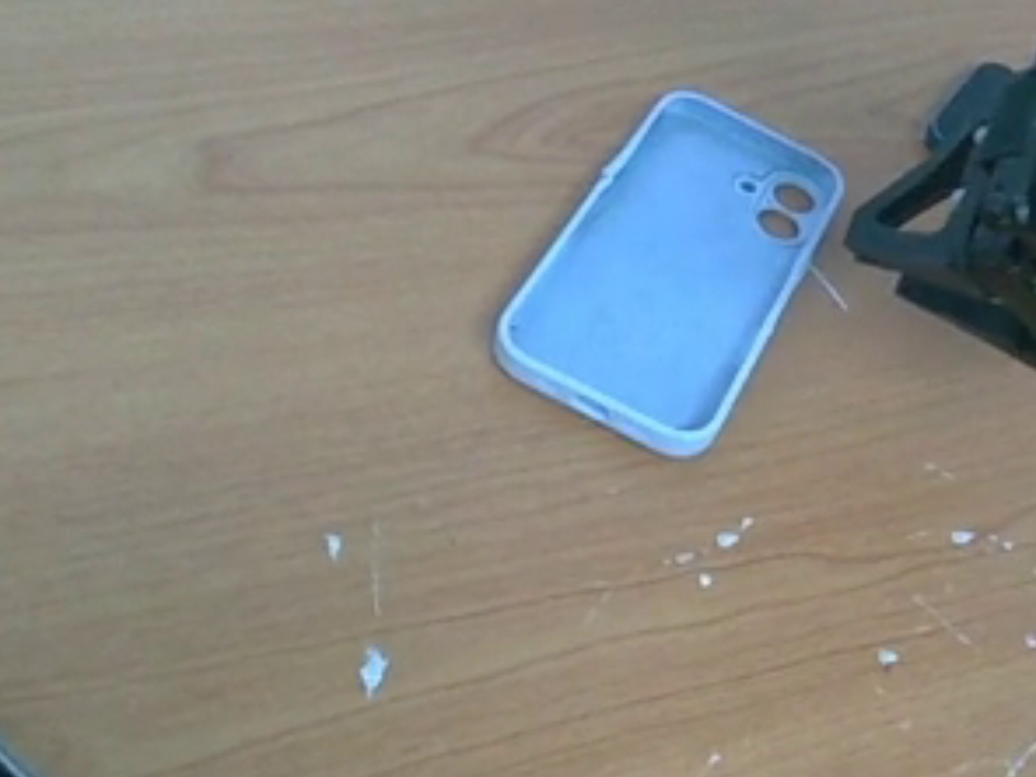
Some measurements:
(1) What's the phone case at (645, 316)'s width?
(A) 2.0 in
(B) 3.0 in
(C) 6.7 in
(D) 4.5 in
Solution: B
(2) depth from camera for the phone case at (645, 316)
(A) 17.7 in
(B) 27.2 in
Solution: A
